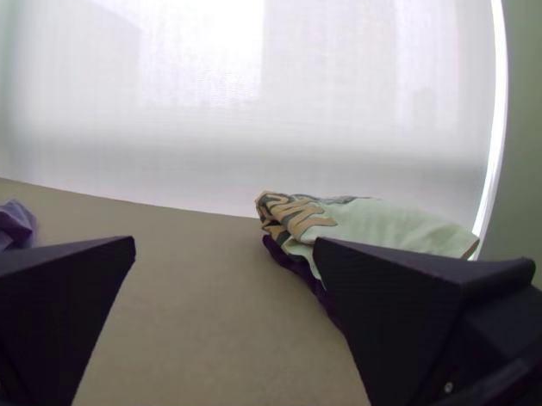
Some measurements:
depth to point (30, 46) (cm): 53.0
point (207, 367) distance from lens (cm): 22.3
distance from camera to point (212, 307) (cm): 30.6
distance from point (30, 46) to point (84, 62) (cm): 22.9
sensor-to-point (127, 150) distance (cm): 61.9
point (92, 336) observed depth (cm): 7.1
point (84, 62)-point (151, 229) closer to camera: point (151, 229)
